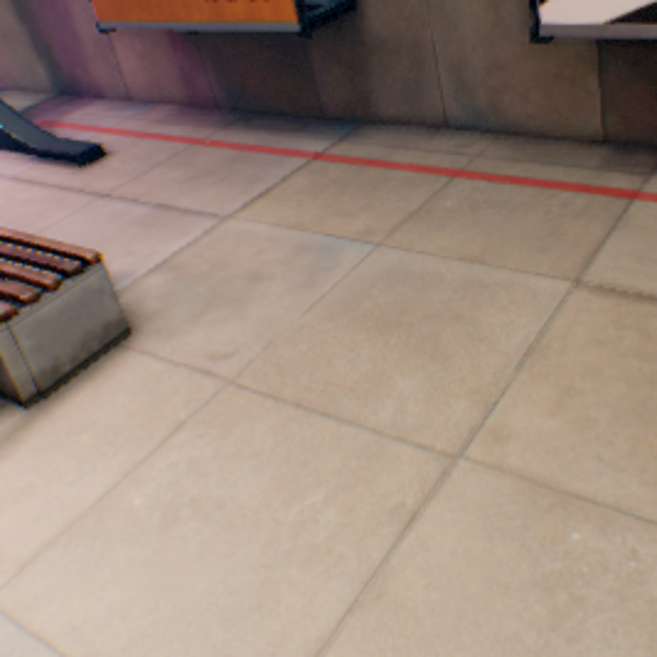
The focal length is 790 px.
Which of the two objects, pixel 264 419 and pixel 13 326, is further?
pixel 13 326

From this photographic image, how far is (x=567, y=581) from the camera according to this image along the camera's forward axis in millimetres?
3188

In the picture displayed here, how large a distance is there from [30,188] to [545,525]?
6.24m

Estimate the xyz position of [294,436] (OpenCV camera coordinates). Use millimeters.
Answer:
(-147, 515, 4228)

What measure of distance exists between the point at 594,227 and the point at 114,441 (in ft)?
10.5

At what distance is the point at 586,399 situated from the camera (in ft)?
12.8

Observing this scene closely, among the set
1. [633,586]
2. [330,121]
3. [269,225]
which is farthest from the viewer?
[330,121]

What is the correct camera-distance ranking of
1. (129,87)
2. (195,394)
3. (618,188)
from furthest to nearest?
(129,87)
(618,188)
(195,394)

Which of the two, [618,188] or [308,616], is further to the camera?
[618,188]

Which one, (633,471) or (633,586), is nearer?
(633,586)

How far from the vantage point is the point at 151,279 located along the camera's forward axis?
19.4ft

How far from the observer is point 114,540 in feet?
13.1

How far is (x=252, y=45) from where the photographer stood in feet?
26.0

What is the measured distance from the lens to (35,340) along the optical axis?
4850mm

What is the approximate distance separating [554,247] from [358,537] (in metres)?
2.41

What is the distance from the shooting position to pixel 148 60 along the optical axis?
9.06m

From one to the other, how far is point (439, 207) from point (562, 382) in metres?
2.17

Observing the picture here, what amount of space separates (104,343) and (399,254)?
1949mm

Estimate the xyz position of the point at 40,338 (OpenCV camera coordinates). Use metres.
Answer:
(-1.61, 0.01, 4.87)

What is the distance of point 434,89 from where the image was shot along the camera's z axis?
6.85m

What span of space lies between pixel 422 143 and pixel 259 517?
4046 millimetres

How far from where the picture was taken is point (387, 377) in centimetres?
441

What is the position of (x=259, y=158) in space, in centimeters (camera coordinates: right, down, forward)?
(-62, -161, 734)
